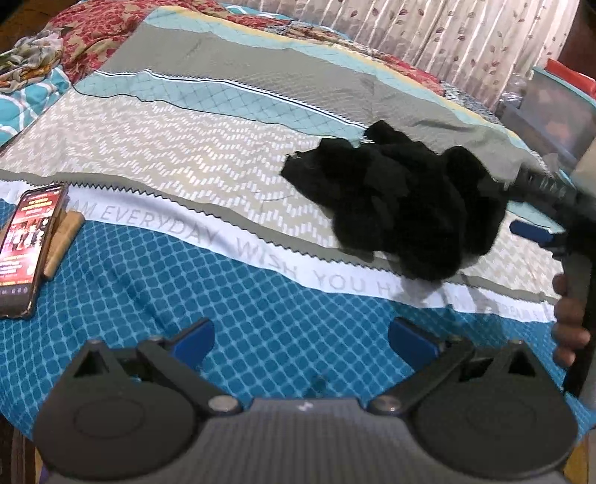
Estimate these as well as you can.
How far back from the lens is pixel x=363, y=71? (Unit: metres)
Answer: 0.596 metres
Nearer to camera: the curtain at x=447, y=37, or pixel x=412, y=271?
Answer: pixel x=412, y=271
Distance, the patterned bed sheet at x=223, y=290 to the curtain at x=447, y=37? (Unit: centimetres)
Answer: 143.7 centimetres
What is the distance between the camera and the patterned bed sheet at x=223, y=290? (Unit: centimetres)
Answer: 22.5 centimetres
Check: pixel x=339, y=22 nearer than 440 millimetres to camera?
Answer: no
